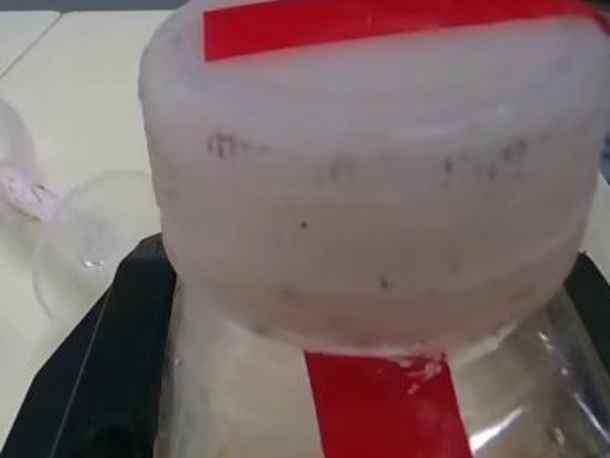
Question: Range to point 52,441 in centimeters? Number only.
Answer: 6.0

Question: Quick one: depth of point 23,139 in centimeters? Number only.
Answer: 31.4

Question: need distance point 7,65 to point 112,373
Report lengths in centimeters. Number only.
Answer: 48.3

